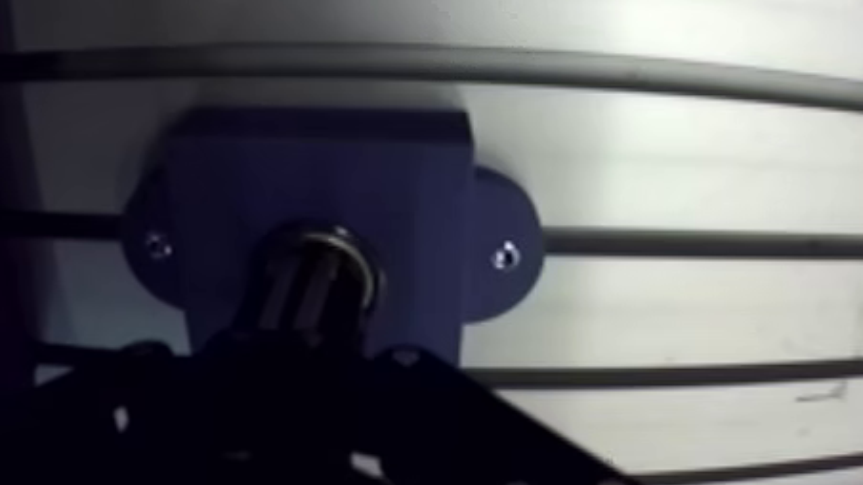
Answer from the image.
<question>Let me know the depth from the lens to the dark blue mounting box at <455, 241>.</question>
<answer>Around 0.177 metres</answer>
